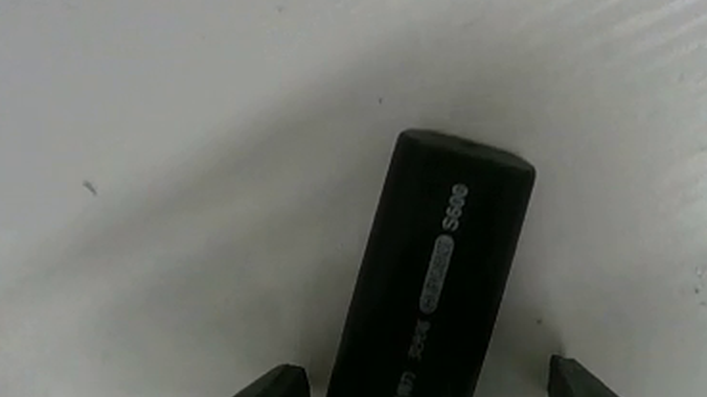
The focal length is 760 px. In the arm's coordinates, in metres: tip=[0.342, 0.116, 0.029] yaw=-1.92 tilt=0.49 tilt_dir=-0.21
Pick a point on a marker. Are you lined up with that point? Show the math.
Marker: pixel (422, 373)
Spot straight below the gripper: (427, 378)
Gap right in the image ≈ 0.000 m
Gap up in the image ≈ 0.008 m
Image right, in the arm's axes = (cos(yaw), sin(yaw)) = (cos(-1.92), sin(-1.92)) = (-0.342, -0.940)
Image up, in the arm's axes = (-sin(yaw), cos(yaw)) = (0.940, -0.342)
Move = gap right × image right + gap up × image up = 0.000 × (-0.342, -0.940) + 0.008 × (0.940, -0.342) = (0.008, -0.003) m
New position = tip + move = (0.342, 0.116) + (0.008, -0.003) = (0.350, 0.113) m
Distance to move = √(0.008² + (-0.003)²) = 0.009 m
Lined up (within 0.02 m)? 0.009 < 0.02, so yes
